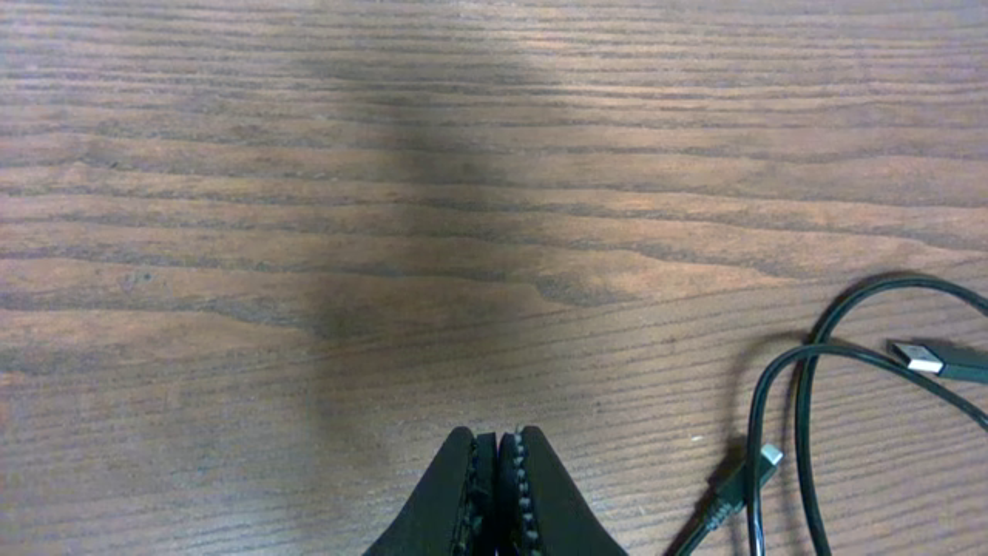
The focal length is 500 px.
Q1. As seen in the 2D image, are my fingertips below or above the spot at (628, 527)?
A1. above

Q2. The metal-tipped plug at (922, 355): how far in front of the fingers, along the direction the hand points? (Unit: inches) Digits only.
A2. 3.7

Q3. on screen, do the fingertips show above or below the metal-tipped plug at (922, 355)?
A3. below

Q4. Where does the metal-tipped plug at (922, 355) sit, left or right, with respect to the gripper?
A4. right

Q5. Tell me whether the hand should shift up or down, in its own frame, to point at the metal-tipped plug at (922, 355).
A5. down

